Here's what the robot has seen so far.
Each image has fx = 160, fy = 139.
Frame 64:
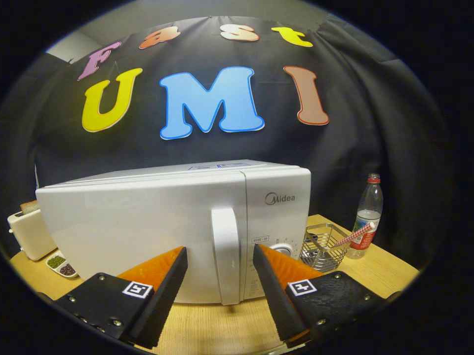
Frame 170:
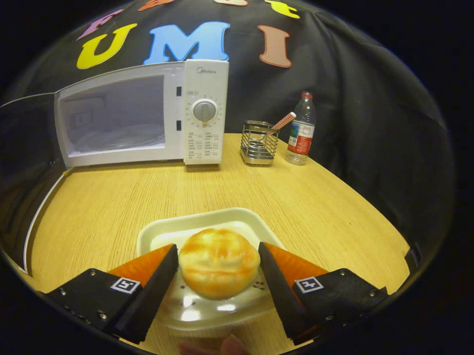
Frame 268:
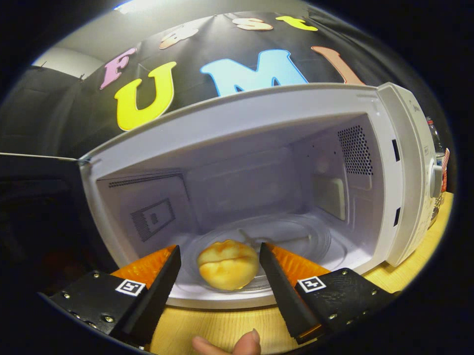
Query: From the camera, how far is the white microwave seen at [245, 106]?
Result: Approximately 10.0 cm.
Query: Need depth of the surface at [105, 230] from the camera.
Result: Depth: 11.2 cm.
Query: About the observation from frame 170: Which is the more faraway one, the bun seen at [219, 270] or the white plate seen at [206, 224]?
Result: The white plate is farther.
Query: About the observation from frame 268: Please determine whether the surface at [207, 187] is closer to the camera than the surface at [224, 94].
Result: yes
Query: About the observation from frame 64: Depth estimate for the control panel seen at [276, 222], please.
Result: The camera is 15.5 cm from the control panel seen at [276, 222].
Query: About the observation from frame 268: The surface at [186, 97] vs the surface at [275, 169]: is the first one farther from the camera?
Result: yes
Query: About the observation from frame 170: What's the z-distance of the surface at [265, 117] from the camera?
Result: Somewhere near 60.6 cm.
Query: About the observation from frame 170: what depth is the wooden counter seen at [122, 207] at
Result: Somewhere near 20.2 cm.
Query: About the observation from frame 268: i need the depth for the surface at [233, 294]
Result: The depth is 12.5 cm.
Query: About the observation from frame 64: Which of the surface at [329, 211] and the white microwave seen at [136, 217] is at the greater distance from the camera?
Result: The surface at [329, 211] is the more distant one.
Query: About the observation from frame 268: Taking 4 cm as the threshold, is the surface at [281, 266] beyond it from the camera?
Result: yes
